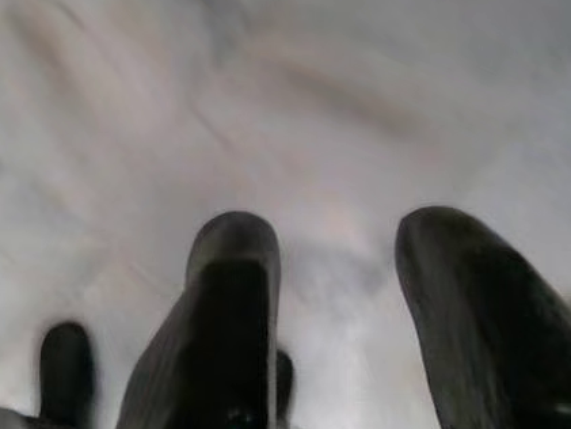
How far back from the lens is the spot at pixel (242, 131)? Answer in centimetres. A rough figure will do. Roughly 66 centimetres
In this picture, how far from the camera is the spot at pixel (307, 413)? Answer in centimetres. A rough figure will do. Roughly 63 centimetres
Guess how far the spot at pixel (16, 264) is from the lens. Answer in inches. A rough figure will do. Roughly 25 inches
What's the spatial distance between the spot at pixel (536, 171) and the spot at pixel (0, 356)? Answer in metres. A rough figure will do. Roughly 0.67 metres
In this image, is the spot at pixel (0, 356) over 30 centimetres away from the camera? Yes
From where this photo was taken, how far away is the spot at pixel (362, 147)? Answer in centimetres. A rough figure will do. Roughly 66 centimetres
